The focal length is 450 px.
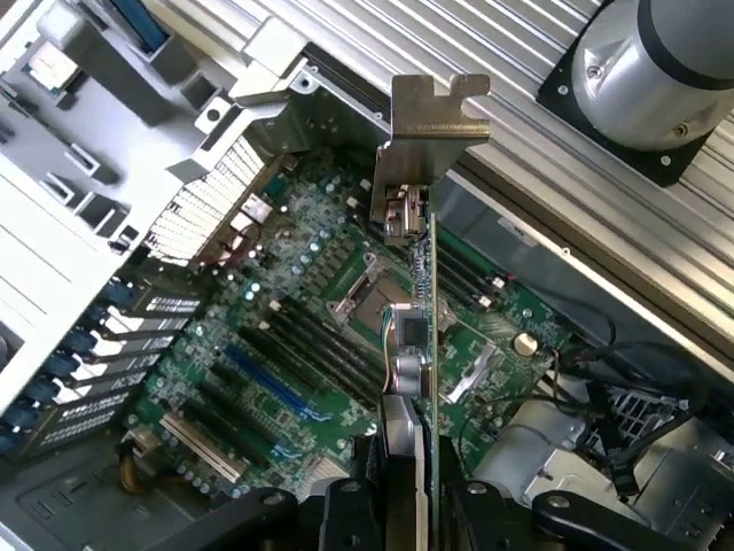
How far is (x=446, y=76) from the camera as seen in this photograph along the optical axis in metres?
0.451

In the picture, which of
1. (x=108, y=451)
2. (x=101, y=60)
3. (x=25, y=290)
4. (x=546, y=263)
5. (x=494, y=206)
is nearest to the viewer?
(x=494, y=206)

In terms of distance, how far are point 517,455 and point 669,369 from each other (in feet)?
0.506

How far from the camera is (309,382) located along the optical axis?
39.9 cm

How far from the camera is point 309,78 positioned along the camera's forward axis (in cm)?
27.9

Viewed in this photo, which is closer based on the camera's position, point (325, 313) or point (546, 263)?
point (546, 263)

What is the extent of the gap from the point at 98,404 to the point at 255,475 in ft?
0.476

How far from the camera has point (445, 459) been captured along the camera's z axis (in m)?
0.115

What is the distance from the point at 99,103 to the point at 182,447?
349 mm

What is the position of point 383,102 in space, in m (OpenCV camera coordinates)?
(0.011, -0.108, 0.273)

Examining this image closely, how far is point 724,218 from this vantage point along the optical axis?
1.409 ft

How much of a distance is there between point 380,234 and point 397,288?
0.171 feet

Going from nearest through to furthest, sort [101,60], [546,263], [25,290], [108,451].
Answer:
[546,263] < [101,60] < [108,451] < [25,290]

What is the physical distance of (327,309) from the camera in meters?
0.414

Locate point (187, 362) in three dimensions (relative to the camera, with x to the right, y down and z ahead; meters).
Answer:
(-0.165, 0.075, 0.416)

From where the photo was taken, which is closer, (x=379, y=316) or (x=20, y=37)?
(x=379, y=316)

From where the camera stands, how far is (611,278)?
260 millimetres

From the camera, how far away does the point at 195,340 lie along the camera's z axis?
418mm

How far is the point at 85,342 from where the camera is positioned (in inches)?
11.69

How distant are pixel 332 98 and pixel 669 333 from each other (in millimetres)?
247

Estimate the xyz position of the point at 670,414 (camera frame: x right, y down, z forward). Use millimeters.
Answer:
(220, 97, 322)

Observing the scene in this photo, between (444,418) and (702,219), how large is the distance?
31.4 cm

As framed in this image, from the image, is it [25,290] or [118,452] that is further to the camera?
[25,290]
